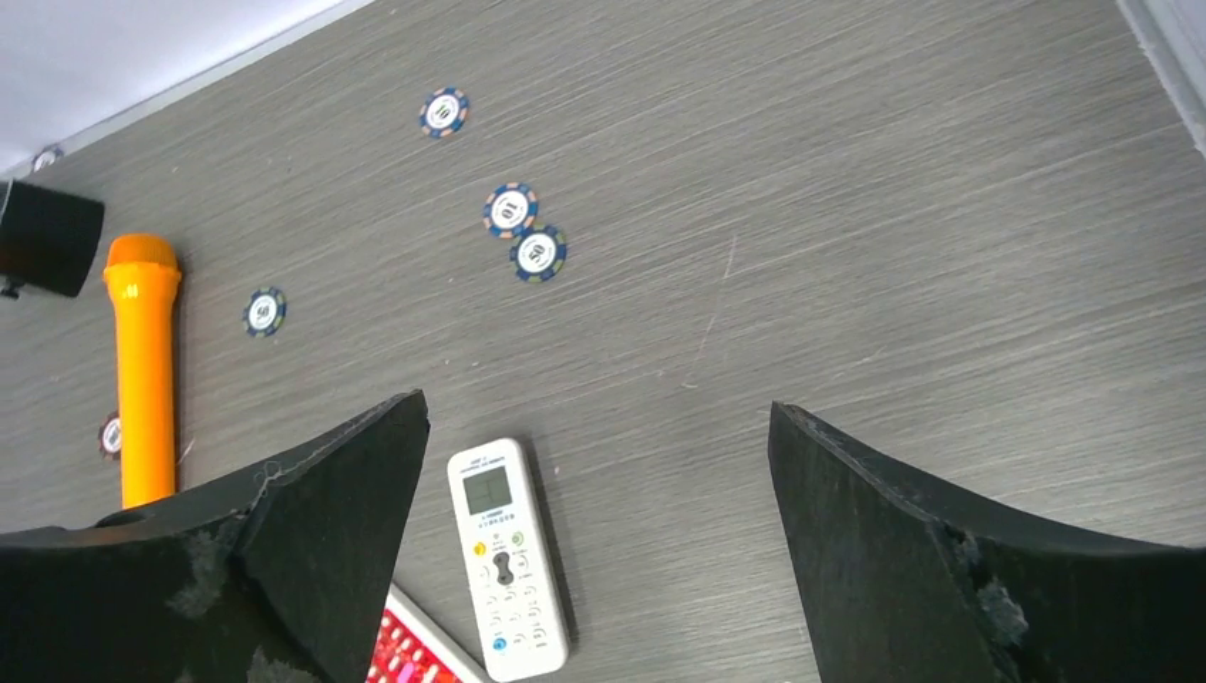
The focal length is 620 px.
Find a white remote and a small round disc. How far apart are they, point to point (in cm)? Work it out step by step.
White remote: pixel (512, 589), depth ≈ 34.6 cm
Small round disc: pixel (508, 214), depth ≈ 42.4 cm
Offset in the image plane ≈ 22.9 cm
Depth offset = 42.4 - 34.6 = 7.8 cm
Straight-line distance = √(offset in the image plane² + depth offset²) = √(22.9² + 7.8²) = 24.2 cm
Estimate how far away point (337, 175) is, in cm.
48.1
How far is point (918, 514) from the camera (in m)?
0.08
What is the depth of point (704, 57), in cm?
40.4
